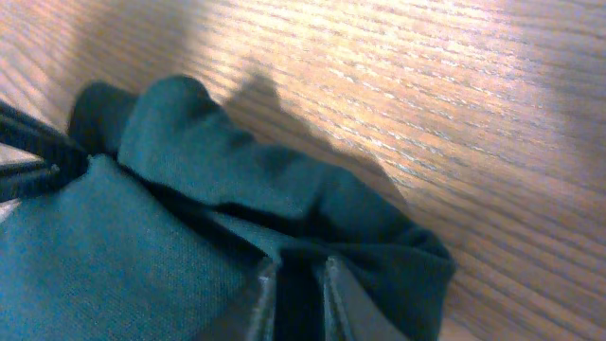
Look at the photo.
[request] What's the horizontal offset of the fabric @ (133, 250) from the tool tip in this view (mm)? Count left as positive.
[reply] 59
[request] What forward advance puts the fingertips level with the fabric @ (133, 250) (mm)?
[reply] 14
